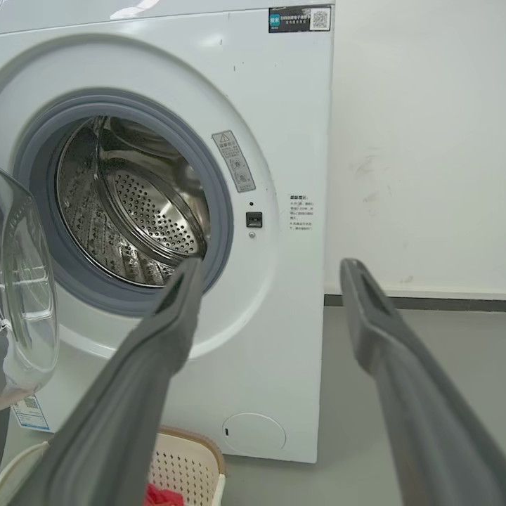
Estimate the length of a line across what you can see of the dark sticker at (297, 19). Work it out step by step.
Real span ≈ 6.8 cm
Edge pixels: (268, 20), (330, 18)
Span in the image = √((330 − 268)² + (20 − 18)²) = 62 px
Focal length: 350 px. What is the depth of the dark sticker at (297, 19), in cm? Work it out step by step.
Distance from the camera = focal length × real span / span in the image = 350 × 6.8 / 62 = 38.4 cm
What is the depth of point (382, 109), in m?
0.94
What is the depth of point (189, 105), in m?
0.44
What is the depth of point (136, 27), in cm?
40.4
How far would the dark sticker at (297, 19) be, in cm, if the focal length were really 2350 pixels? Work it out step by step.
Distance from the camera = focal length × real span / span in the image = 2350 × 6.8 / 62 = 257.7 cm
